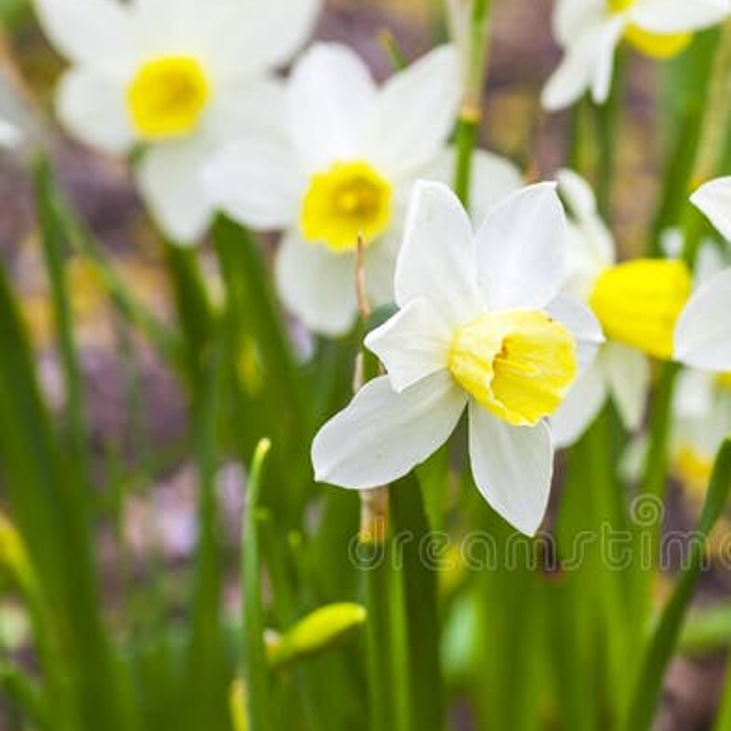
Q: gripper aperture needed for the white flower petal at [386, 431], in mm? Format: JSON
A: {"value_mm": 16}
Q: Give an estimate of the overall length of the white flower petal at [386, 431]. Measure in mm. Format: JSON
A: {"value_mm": 27}
